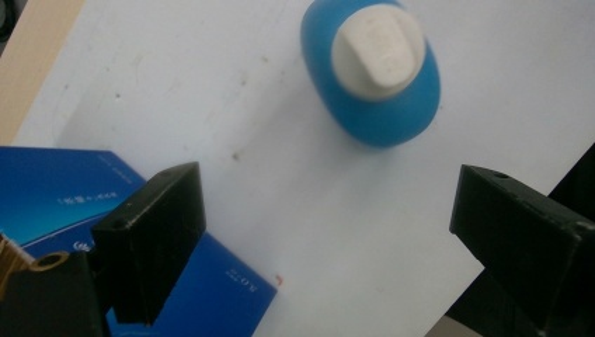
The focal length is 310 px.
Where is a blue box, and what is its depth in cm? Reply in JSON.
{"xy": [65, 186], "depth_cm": 24.3}
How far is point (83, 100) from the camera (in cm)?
34.9
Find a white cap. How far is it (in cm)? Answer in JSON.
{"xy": [379, 44], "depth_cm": 10.1}
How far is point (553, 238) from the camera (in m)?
0.065
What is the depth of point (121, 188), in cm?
29.2
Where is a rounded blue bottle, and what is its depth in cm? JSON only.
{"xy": [376, 84], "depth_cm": 10.4}
